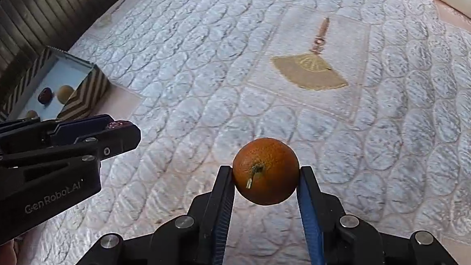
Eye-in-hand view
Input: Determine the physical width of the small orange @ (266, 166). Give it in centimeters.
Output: 3.1 cm
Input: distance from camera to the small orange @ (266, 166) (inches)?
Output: 4.3 in
